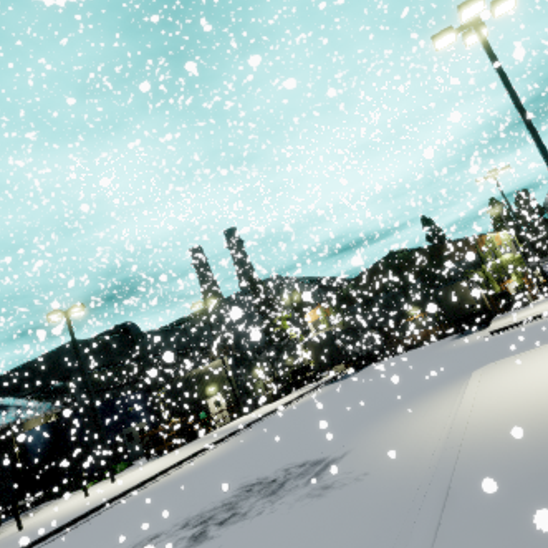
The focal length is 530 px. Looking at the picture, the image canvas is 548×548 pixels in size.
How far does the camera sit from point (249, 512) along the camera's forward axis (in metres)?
12.4

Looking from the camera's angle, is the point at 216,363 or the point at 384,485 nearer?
the point at 384,485

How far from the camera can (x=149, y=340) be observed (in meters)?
49.7

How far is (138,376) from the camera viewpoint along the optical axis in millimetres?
46554

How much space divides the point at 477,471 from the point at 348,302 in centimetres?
5362

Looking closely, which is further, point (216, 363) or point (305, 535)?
point (216, 363)

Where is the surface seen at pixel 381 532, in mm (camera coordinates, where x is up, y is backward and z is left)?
(-3795, -8153, -1576)

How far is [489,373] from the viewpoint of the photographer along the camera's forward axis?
57.1 ft

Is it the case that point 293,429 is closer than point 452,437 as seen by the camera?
No

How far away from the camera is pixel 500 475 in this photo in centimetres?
774

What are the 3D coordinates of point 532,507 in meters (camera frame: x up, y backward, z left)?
(-2.66, -6.36, -2.96)

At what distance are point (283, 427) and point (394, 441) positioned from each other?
13.5 m

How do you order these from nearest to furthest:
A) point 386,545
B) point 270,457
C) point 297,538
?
point 386,545 < point 297,538 < point 270,457

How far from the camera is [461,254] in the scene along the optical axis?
5636 centimetres

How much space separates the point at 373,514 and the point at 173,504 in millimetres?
10128

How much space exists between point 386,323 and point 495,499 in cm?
5394

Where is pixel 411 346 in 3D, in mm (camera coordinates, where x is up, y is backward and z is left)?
(-7779, -58997, -14909)

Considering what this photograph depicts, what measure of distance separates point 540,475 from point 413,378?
66.2 feet

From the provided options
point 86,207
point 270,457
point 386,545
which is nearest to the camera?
point 386,545

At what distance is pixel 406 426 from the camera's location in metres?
15.5

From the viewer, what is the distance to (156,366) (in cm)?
4928

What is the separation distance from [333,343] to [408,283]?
54.3 ft

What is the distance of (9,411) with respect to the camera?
3839 centimetres
